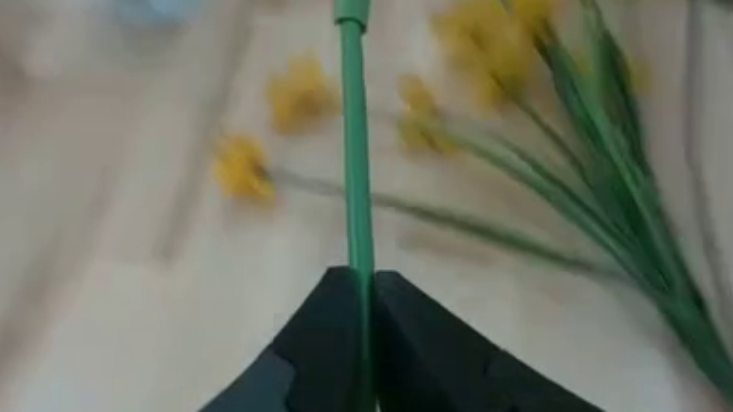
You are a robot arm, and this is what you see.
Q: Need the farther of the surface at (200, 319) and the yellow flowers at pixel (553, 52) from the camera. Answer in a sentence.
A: The more distant is the yellow flowers at pixel (553, 52).
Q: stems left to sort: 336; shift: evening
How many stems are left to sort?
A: There are 336 stems left to sort.
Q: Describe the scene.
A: Black gripper fingers hold an upright green stem over a pale, wood-look surface. Artificial-looking yellow flowers with green stems lie on the right and toward the middle. The background is blurry, with a pale blue object partly visible at the top left.
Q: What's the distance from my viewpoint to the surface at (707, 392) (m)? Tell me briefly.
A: 0.204 meters from the camera.
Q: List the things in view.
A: Yellow flowers, green stems, black gripper fingers, pale wooden surface
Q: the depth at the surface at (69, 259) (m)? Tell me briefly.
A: About 0.251 meters from the camera.
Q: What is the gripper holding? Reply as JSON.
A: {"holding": "green stem"}
